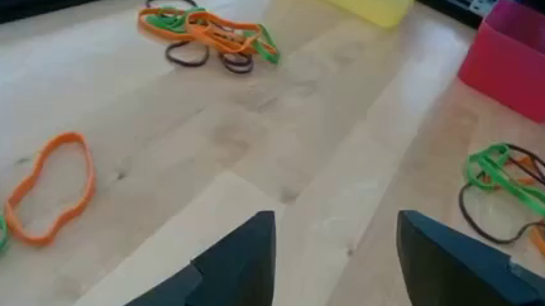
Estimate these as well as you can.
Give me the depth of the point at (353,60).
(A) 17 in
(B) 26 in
A
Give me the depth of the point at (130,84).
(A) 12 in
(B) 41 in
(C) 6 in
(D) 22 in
A
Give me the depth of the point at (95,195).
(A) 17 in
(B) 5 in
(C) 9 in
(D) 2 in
C
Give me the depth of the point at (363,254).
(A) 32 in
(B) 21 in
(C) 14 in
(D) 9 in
D
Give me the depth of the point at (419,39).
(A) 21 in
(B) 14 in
A
